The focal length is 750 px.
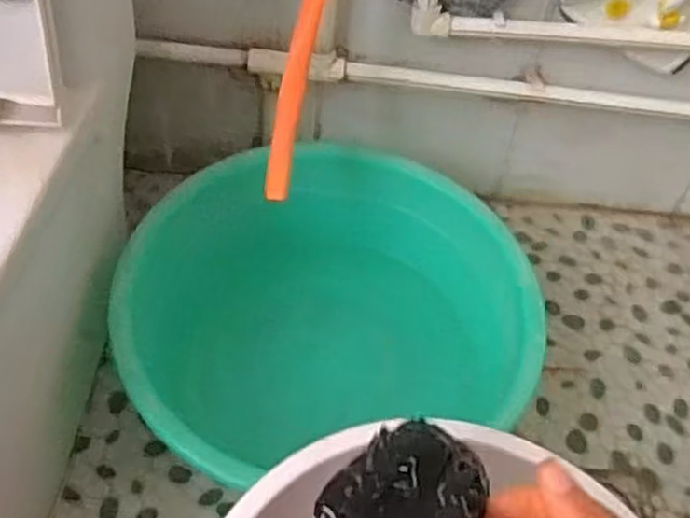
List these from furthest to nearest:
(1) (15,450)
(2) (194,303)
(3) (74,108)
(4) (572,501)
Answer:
(2) (194,303), (1) (15,450), (3) (74,108), (4) (572,501)

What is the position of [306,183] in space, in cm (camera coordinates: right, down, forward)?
(-5.1, -10.0, 97.4)

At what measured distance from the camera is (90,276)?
0.896 m

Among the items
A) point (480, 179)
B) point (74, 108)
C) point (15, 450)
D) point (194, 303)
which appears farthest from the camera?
point (480, 179)

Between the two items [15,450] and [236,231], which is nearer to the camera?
[15,450]

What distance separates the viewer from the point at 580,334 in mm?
1070

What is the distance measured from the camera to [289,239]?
98.7 cm

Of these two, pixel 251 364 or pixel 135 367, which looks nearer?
pixel 135 367

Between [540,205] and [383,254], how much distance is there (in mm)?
367

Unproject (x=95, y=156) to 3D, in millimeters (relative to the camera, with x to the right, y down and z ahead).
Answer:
(-269, -111, 792)

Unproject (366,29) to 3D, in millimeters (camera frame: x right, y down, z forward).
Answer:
(29, -304, 962)

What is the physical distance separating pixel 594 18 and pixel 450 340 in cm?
45.3

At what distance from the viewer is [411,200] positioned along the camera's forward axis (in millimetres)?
962

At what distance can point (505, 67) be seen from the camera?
1004mm

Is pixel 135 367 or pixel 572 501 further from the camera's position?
pixel 135 367

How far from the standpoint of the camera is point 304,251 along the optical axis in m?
0.994

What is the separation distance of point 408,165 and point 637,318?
41.2 cm

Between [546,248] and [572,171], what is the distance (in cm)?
13.1

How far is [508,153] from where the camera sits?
1.141 meters

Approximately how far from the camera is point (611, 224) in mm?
1200

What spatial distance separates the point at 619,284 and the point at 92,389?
75.3 centimetres

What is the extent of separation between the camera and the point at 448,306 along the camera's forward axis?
980 mm

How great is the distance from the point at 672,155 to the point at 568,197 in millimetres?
167
